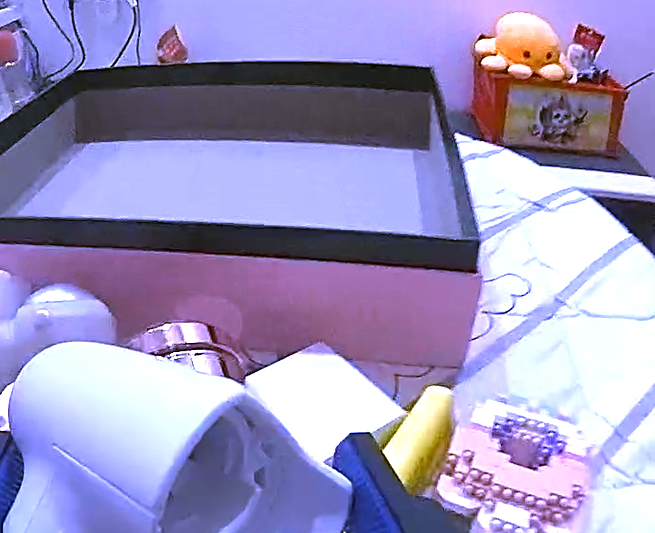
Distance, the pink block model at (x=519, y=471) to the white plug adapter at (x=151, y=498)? 13 centimeters
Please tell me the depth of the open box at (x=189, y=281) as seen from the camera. 22 centimeters
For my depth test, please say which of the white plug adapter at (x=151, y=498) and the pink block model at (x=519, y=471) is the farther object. the pink block model
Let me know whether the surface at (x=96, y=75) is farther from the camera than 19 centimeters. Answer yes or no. yes
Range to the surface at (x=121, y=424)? 8 centimeters
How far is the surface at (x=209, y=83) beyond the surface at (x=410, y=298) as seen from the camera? 19 centimeters
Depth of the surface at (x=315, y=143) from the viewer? 41 centimeters
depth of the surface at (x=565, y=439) 18 centimeters
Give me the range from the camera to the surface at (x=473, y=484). 16 centimeters
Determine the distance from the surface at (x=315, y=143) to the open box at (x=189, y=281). 21 centimeters
